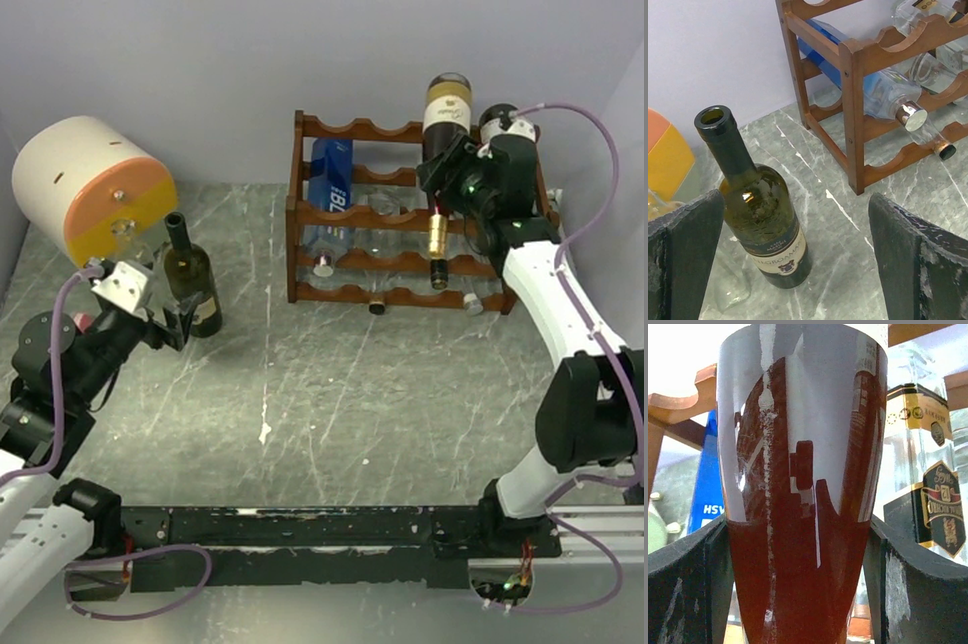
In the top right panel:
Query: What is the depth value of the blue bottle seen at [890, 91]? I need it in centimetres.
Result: 36.8
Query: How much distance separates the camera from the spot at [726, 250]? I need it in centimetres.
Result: 46.7
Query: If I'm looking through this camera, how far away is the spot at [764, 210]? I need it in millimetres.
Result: 271
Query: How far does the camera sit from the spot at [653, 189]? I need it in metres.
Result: 0.396
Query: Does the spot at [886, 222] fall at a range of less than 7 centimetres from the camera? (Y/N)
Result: N
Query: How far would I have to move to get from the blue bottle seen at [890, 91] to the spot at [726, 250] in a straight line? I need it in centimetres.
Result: 35.0
